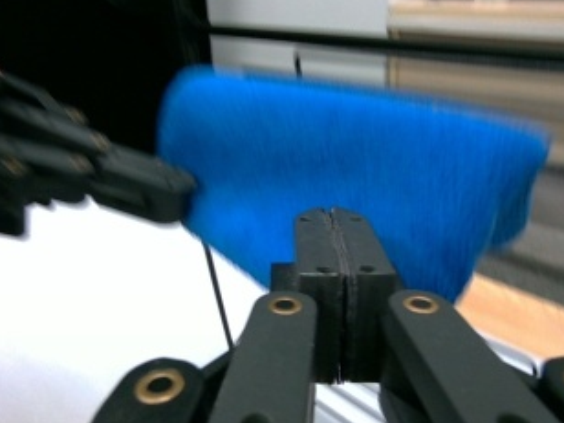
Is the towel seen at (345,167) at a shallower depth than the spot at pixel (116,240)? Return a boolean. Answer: true
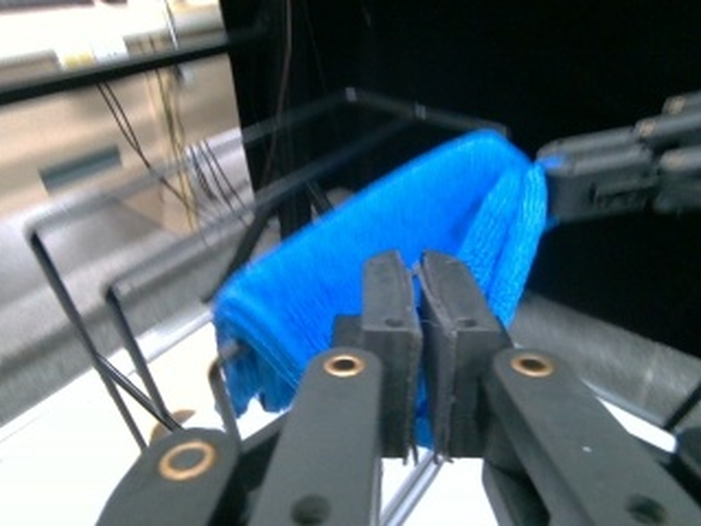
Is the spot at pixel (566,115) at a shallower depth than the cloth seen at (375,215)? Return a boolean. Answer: false
